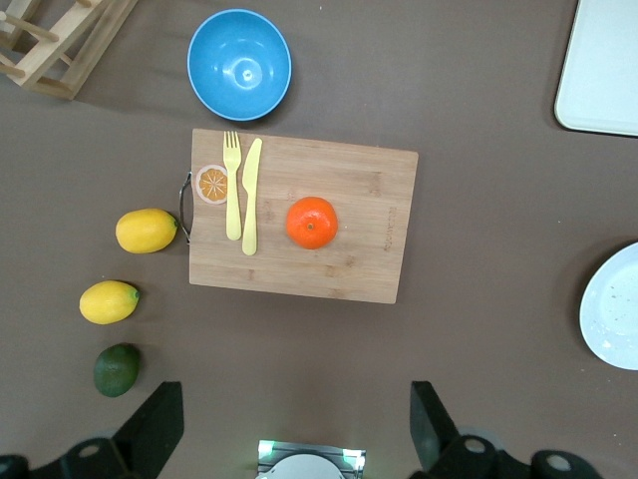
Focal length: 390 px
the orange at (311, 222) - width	7 cm
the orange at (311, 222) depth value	53 cm
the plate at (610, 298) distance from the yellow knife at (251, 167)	61 cm
